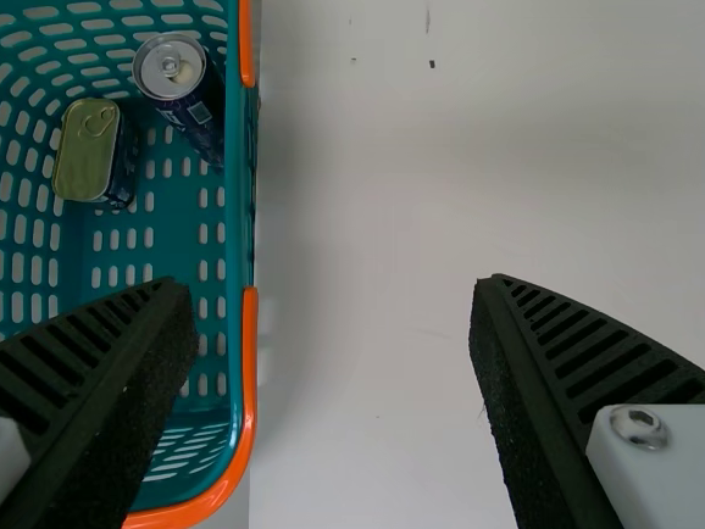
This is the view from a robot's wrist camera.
the basket seen at (239, 191) distance from lens: 27.1 cm.
the spot at pixel (399, 482) camera range: 30.4 cm.
nearer the camera, the flat tin seen at (88, 152) or the can seen at (173, 74): The can.
the spot at pixel (361, 168) camera depth: 33.5 cm.
the spot at pixel (368, 55) z distance from camera: 34.7 cm.
the basket seen at (239, 191) ↔ the can seen at (173, 74) distance: 13.4 cm.
range the flat tin seen at (88, 152) to the spot at pixel (399, 482): 39.4 cm.
